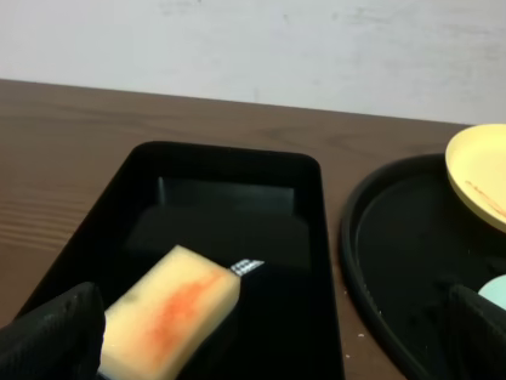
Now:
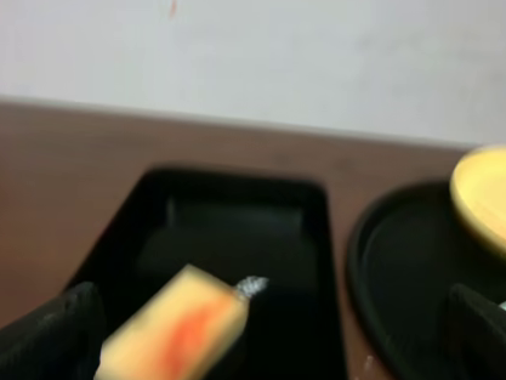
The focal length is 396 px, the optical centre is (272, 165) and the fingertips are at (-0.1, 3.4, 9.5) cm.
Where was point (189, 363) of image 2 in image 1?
[181, 338]
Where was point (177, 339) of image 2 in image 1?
[169, 315]
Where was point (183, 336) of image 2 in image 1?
[175, 312]
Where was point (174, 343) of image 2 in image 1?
[165, 319]
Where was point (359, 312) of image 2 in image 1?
[351, 288]
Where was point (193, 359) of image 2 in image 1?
[185, 335]
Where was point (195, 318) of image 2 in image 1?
[187, 294]
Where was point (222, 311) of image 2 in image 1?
[214, 286]
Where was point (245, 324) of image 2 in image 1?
[238, 298]
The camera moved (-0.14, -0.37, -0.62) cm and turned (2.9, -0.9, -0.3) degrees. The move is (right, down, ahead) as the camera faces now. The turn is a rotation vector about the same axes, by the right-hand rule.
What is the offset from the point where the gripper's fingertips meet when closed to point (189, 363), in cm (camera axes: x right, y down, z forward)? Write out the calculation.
Match in image 1: (181, 338)
Lens distortion: small
Corrected for the turn = (181, 338) rotated by (-2.9, 0.9, 0.3) degrees = (184, 361)
Parallax in x = 184 − 189 = -5 px, too small to triangulate
Depth ≈ 23.3 cm
Right of the camera ≈ -4.9 cm
Down from the camera ≈ 11.8 cm
Offset = (right, down, depth) − fingertips = (-4.9, 11.8, 23.3) − (-0.1, 3.4, 9.5) = (-4.8, 8.4, 13.8) cm
Would closing now pinch that exact spot? no
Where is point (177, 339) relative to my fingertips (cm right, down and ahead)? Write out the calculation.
Match in image 1: (169, 315)
Lens distortion: small
Corrected for the turn = (169, 315) rotated by (-2.9, 0.9, 0.3) degrees = (173, 337)
Parallax in x = 173 − 177 = -4 px, too small to triangulate
Depth ≈ 24.6 cm
Right of the camera = (x − centre x) × depth ÷ focal length = (177 − 272) × 24.6 ÷ 396 = -5.9 cm
Down from the camera = (y − centre y) × depth ÷ focal length = (339 − 165) × 24.6 ÷ 396 = 10.8 cm
Offset = (right, down, depth) − fingertips = (-5.9, 10.8, 24.6) − (-0.1, 3.4, 9.5) = (-5.8, 7.4, 15.1) cm
Would closing now pinch that exact spot? no
